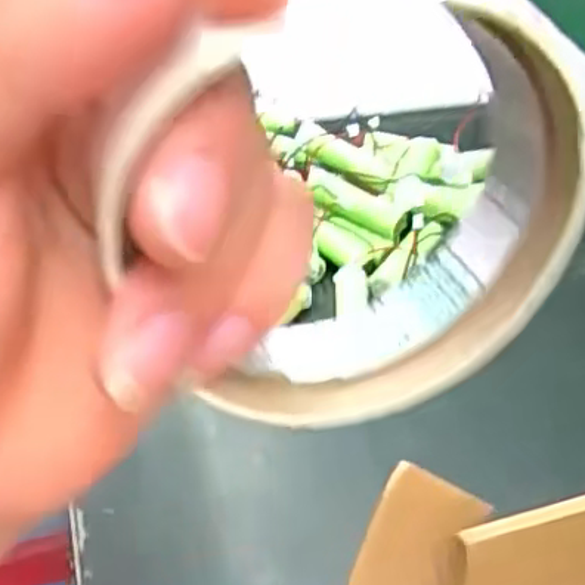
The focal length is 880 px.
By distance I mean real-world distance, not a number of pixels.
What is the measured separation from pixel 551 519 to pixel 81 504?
16.5cm

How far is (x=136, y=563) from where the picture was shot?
30.8 cm

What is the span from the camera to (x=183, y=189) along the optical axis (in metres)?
0.127

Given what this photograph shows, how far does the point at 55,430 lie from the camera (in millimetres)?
149

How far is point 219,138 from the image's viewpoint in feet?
0.429

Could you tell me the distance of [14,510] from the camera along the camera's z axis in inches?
6.26

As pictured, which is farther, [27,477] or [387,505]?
[387,505]

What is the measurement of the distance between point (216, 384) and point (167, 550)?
0.173m

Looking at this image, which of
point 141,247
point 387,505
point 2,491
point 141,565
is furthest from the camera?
point 141,565

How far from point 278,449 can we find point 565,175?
0.195 metres

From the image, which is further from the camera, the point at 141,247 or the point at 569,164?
the point at 569,164

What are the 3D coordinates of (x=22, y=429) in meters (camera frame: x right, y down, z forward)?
(-0.045, 0.023, 0.145)

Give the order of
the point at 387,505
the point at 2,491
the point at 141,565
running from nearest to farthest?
the point at 2,491 → the point at 387,505 → the point at 141,565

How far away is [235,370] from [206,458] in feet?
0.582

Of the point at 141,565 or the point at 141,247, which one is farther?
the point at 141,565

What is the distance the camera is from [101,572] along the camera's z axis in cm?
30.5

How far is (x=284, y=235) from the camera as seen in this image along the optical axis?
15.7cm

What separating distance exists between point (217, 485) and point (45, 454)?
18.2 centimetres

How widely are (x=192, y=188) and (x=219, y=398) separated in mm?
47

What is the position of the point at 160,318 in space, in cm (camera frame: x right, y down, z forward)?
(-2.1, 0.4, 13.7)

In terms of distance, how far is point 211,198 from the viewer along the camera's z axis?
0.429 ft

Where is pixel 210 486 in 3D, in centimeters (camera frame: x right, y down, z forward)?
(-3.1, 7.3, 32.6)

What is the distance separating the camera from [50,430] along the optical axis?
0.488 ft
